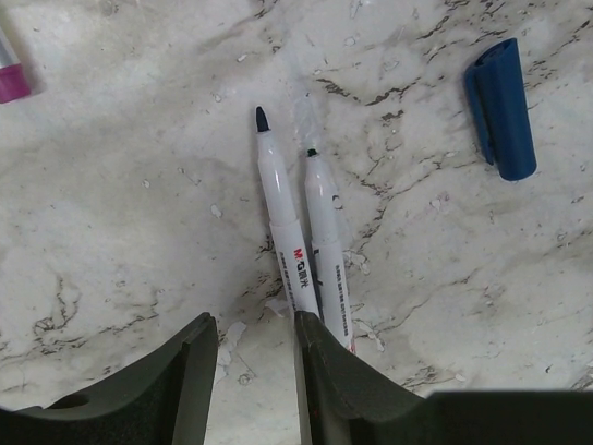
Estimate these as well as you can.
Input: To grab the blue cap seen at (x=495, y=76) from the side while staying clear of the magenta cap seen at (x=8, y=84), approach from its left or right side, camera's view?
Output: Right.
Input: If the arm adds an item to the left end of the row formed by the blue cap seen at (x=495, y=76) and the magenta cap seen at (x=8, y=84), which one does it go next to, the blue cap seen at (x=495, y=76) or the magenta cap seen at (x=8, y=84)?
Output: The magenta cap.
